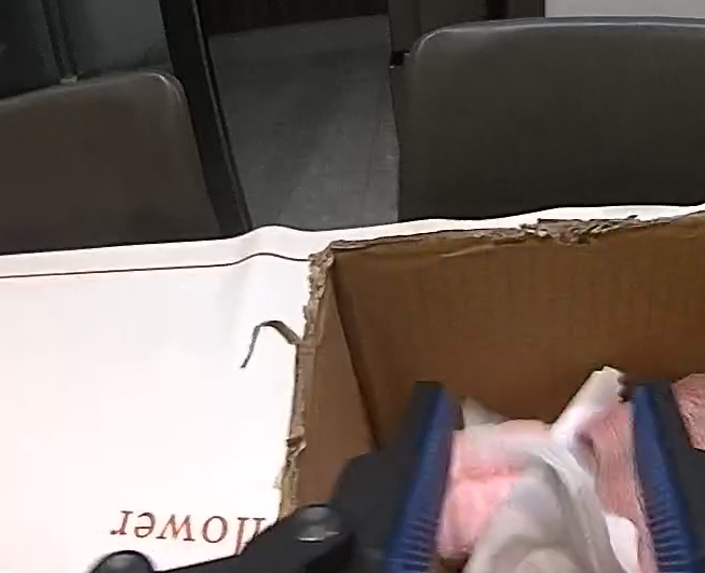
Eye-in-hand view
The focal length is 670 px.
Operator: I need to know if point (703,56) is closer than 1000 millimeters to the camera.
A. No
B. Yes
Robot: B
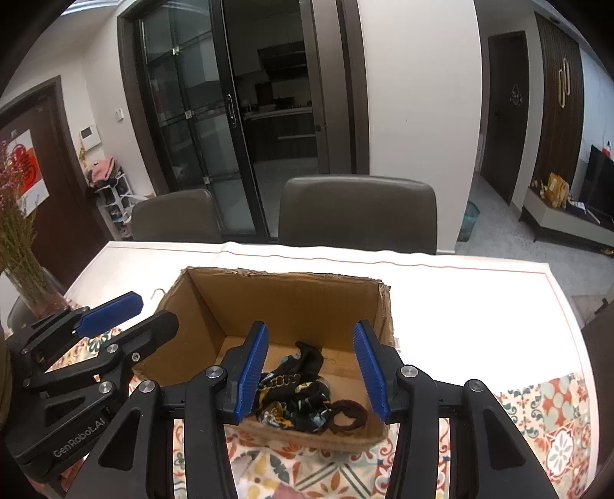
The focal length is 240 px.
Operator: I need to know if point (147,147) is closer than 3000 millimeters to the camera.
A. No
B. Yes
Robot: B
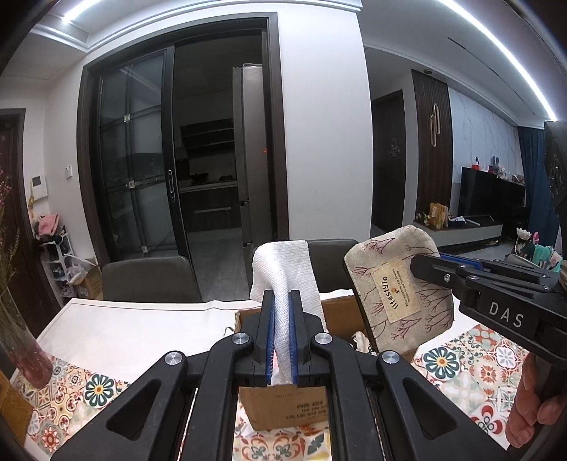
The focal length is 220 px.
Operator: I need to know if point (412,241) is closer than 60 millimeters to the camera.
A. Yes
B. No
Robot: B
